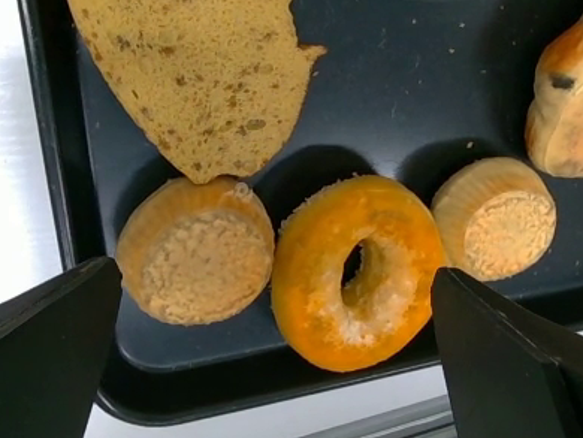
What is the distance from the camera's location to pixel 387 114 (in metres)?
0.28

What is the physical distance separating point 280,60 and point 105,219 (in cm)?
10.2

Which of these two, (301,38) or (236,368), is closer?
(301,38)

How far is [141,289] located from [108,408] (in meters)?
0.07

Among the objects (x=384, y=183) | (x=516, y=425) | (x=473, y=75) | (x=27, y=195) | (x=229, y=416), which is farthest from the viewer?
(x=229, y=416)

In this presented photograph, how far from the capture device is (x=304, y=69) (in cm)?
23.7

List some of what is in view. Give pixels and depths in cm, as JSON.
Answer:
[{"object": "black tray", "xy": [414, 38], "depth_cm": 27.1}, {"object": "orange donut", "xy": [356, 271], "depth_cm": 29.9}]

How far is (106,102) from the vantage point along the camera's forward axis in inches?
9.44

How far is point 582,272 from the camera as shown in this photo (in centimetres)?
36.6

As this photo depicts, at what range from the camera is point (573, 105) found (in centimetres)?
26.5

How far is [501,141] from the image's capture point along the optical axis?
30.8 centimetres

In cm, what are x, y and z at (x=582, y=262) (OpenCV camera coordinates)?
(18.1, 2.7, 36.2)

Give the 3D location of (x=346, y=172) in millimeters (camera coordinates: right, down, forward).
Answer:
(27, -23, 286)

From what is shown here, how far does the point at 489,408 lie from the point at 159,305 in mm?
160

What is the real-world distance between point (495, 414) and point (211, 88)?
164mm

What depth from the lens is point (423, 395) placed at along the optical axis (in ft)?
1.19

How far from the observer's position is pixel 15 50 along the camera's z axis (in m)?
0.22
